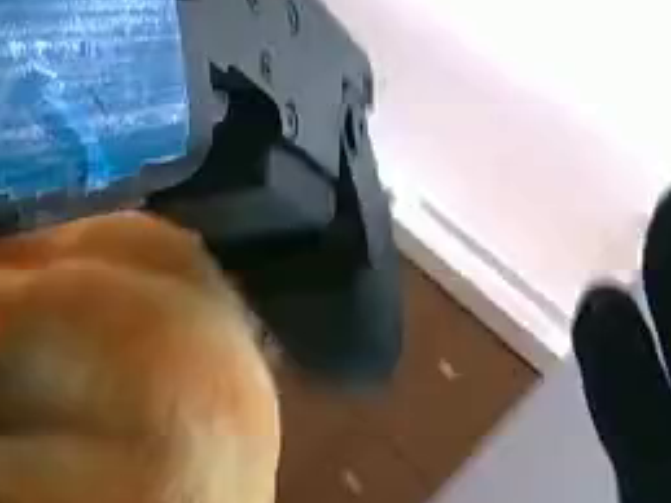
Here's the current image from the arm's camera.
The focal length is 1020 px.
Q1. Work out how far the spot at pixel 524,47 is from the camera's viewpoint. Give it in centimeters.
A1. approx. 196.0 centimeters

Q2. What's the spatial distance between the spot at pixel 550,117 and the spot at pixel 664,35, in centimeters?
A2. approx. 22.3 centimeters

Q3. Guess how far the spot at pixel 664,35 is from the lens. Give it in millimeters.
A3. approx. 1828 millimeters

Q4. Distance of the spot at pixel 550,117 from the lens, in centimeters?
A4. approx. 191.3 centimeters

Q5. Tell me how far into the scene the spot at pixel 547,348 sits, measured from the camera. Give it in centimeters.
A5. approx. 168.6 centimeters

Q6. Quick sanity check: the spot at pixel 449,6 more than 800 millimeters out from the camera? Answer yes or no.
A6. yes

